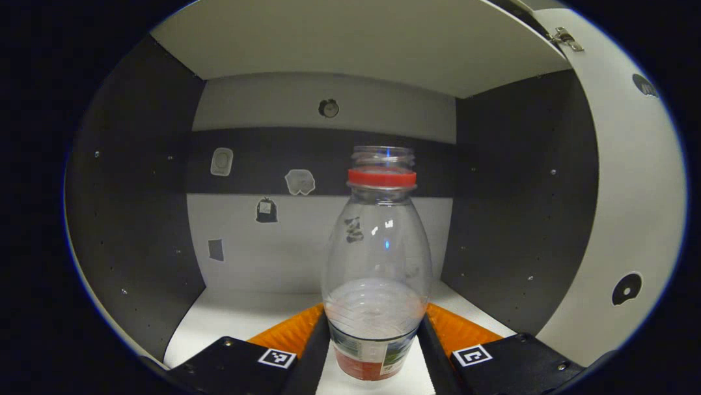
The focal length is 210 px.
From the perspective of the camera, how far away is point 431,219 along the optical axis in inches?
14.20

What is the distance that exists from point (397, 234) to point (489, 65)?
305mm

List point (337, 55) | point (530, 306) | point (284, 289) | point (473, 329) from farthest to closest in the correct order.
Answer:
point (284, 289)
point (337, 55)
point (530, 306)
point (473, 329)

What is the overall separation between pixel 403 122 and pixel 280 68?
0.233 metres

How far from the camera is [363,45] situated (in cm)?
20.5

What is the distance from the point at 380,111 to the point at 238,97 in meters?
0.235

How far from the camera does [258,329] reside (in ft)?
0.726

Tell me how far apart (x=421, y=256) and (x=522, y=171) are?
9.18 inches

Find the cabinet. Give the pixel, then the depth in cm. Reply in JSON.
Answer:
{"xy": [264, 316], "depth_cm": 25.6}

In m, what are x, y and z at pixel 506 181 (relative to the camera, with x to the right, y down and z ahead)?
(0.220, -0.027, 0.234)

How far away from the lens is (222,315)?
0.763 ft

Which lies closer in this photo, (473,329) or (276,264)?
(473,329)

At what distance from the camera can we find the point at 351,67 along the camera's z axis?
10.57 inches

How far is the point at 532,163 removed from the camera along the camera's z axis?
0.612 ft

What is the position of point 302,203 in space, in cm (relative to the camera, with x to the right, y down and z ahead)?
(-7.3, 0.9, 31.1)

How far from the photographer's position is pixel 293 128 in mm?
289

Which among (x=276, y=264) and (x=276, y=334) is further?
(x=276, y=264)

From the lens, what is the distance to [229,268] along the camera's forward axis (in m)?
0.306
